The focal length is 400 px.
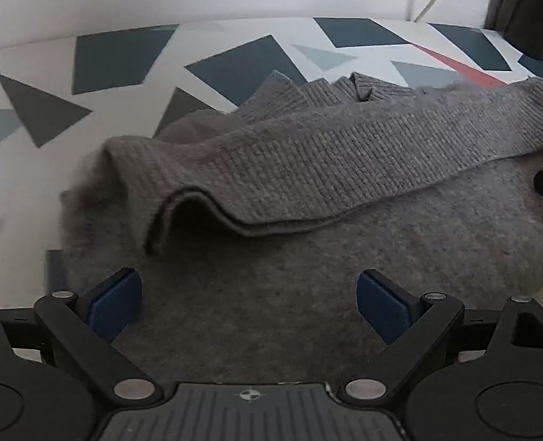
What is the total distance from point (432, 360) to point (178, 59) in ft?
1.089

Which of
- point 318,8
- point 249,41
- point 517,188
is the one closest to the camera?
point 517,188

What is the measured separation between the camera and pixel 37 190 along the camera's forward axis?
224 mm

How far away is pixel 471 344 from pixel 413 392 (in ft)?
0.133

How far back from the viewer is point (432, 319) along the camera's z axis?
8.9 cm

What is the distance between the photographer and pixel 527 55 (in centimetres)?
47.6

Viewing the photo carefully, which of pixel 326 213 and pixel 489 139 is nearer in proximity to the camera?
pixel 326 213

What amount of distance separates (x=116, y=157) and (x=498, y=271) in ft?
0.699

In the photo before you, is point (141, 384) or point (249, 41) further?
point (249, 41)

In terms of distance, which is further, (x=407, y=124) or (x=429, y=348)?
(x=407, y=124)

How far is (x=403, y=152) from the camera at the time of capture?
23.2cm

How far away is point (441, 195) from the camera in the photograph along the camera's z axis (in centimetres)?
22.8

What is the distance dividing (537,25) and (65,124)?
62.6 cm

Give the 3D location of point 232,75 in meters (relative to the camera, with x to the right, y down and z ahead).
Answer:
(-0.033, -0.125, 0.325)

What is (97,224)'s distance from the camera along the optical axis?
0.621 ft

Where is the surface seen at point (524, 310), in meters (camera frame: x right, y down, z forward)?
(0.065, 0.025, 0.085)

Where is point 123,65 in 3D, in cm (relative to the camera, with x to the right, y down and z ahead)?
(-13.3, -13.8, 31.8)

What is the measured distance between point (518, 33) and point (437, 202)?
459 mm

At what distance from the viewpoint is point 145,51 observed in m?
0.335

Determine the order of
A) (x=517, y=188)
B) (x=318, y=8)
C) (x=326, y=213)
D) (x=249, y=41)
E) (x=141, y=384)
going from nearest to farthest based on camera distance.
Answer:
(x=141, y=384), (x=326, y=213), (x=517, y=188), (x=249, y=41), (x=318, y=8)

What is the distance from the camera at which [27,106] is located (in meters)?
0.272

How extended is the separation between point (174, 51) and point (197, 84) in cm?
6.1

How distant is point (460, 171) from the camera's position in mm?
241
